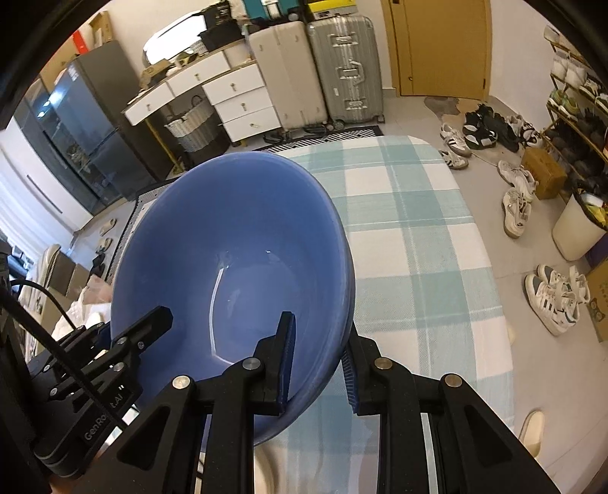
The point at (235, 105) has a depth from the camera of 127 cm.
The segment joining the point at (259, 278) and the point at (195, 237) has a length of 7 cm.
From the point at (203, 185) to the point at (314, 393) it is 16 cm.
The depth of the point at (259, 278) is 18 cm.
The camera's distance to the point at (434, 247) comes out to 33 cm.
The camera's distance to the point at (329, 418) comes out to 24 cm.
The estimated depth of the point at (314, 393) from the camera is 8 cm.
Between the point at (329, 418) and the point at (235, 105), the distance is 173 cm.
